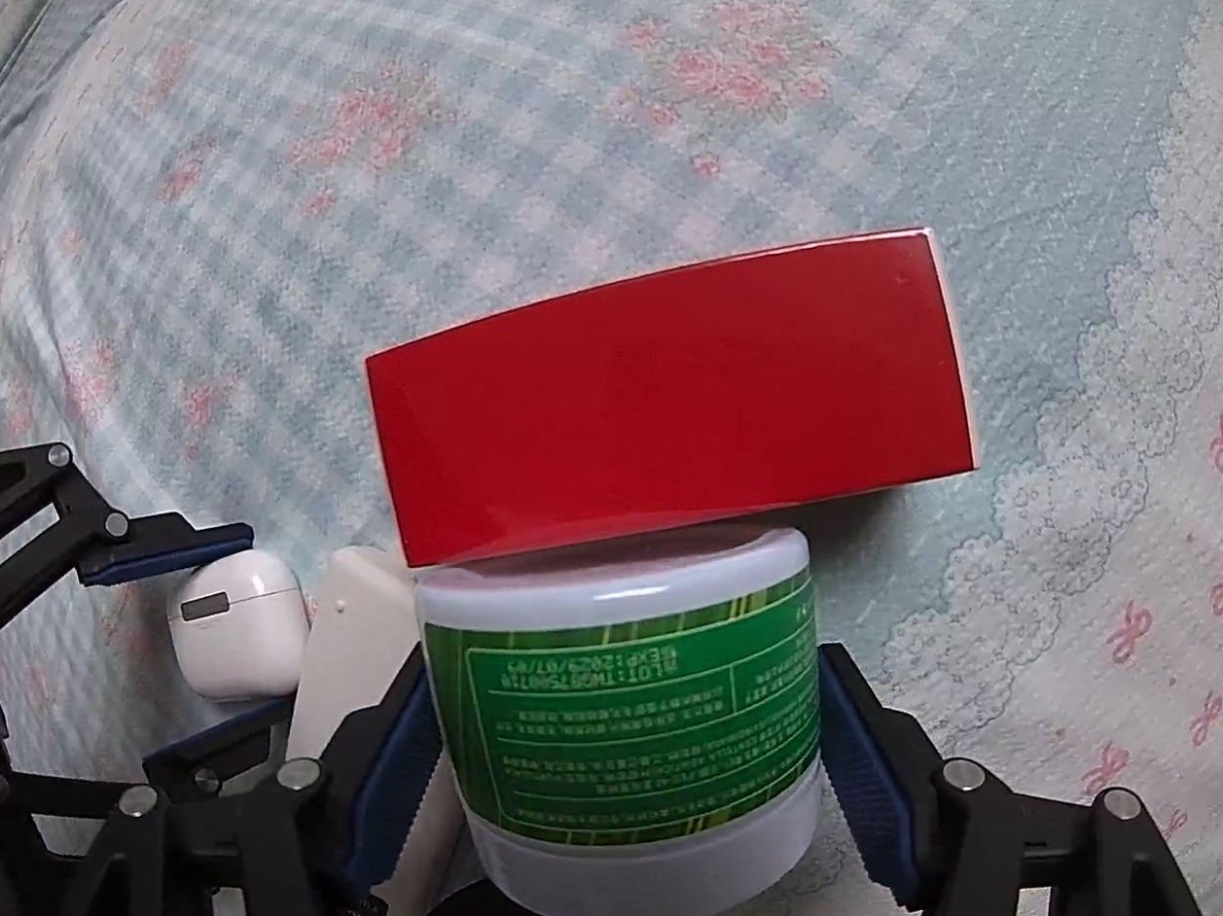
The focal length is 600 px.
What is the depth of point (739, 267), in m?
0.09
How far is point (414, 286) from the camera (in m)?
0.14
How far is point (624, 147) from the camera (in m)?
0.13
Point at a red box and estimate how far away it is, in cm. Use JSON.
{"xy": [674, 392], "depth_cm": 9.2}
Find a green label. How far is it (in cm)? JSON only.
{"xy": [635, 732], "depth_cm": 7.3}
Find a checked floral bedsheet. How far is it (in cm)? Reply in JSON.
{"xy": [528, 81], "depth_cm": 12.9}
